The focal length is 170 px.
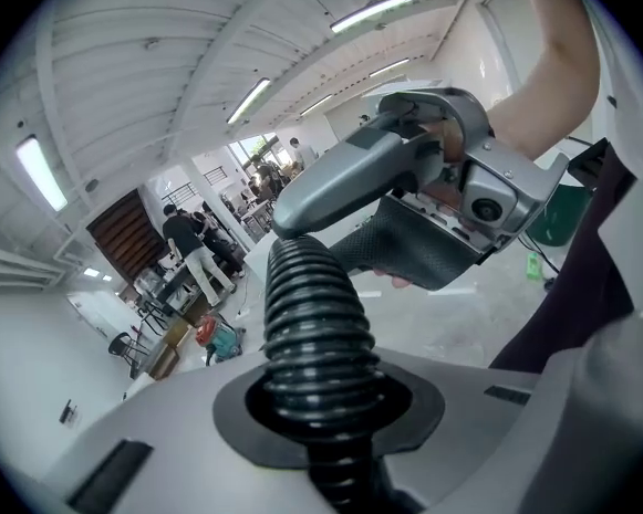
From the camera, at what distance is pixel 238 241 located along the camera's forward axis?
146.56 inches

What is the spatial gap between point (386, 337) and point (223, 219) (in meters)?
3.851

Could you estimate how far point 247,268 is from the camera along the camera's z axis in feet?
10.705

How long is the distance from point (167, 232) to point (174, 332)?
1.728 m

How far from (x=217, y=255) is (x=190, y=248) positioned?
2.648ft

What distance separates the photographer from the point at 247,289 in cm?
247.8

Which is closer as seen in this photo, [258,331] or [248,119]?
[258,331]

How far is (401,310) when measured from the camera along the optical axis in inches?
40.46

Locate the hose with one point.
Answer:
(308,310)

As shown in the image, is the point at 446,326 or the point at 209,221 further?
the point at 209,221

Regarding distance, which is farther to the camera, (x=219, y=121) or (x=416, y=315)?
(x=219, y=121)

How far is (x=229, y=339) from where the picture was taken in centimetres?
140.0

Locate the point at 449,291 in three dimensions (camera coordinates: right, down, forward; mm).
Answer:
(852, 223, 936)

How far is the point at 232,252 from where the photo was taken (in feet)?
11.249

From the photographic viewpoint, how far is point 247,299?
222.6 cm

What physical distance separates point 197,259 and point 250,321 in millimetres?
1425

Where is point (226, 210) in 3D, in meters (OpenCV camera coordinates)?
(-2.144, -1.061, 3.434)

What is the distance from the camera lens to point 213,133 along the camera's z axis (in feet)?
9.785
